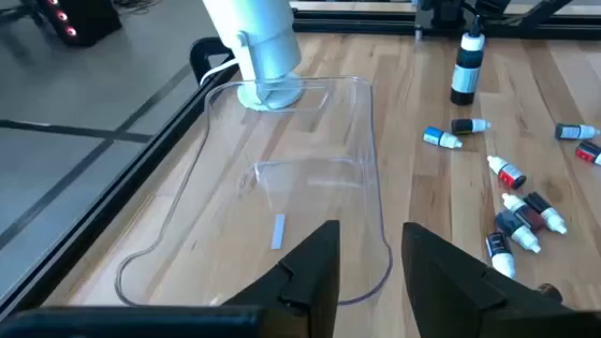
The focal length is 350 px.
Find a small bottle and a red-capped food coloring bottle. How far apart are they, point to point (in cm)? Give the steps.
Small bottle: at (590, 152), depth ~ 40.1 cm
Red-capped food coloring bottle: at (507, 171), depth ~ 38.5 cm
Offset across the image ~ 10.9 cm
Depth offset = 40.1 - 38.5 = 1.6 cm
Total distance = sqrt(offset across the image**2 + depth offset**2) = sqrt(10.9**2 + 1.6**2) = 11.0 cm
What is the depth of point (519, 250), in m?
0.33
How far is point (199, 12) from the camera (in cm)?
334.1
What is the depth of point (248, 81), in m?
0.49
